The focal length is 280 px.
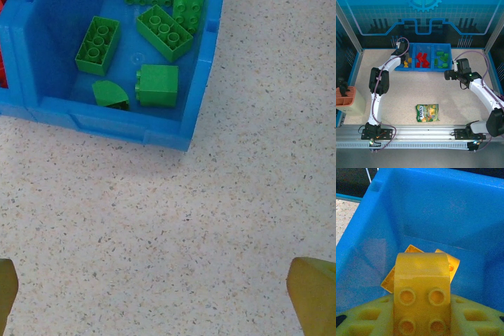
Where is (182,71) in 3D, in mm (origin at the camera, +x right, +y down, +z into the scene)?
(16, -111, 318)

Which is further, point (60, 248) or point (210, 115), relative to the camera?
point (210, 115)

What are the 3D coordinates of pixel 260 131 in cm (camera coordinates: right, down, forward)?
(10.1, -3.9, 30.7)

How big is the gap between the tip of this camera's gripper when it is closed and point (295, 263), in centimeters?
4.8

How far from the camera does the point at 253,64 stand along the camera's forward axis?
1.096 feet

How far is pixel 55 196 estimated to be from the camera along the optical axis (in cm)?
27.0

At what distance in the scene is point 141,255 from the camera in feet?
0.848

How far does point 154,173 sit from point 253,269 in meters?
0.132

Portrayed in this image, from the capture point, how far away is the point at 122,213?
0.270 metres

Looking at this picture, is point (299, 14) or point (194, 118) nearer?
point (194, 118)

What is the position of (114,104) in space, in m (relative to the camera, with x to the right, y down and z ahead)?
(-0.054, -0.063, 0.271)

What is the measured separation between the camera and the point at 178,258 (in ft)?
0.854

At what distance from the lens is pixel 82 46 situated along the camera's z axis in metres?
0.291

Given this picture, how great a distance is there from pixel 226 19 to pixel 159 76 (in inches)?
5.81

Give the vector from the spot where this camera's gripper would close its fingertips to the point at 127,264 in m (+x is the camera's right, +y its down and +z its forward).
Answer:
(-0.032, 0.055, 0.163)

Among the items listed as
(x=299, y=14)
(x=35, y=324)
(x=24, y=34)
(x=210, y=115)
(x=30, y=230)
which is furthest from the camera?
(x=299, y=14)

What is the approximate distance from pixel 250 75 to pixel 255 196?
14.5cm

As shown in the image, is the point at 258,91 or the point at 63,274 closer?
the point at 63,274

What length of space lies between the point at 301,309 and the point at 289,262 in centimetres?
19.6

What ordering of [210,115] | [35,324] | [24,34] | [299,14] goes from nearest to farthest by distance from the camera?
1. [24,34]
2. [35,324]
3. [210,115]
4. [299,14]

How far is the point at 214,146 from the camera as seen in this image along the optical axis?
29.8 cm

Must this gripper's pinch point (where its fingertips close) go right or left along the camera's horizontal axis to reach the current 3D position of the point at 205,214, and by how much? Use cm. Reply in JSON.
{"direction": "right", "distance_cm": 4.2}

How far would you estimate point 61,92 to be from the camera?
26.9 cm

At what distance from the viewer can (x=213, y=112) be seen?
12.24 inches

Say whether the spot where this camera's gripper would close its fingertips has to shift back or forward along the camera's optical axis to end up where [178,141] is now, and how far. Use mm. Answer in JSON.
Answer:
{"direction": "forward", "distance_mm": 152}

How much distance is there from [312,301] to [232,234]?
18.9 cm

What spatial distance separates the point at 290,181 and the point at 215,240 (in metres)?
0.101
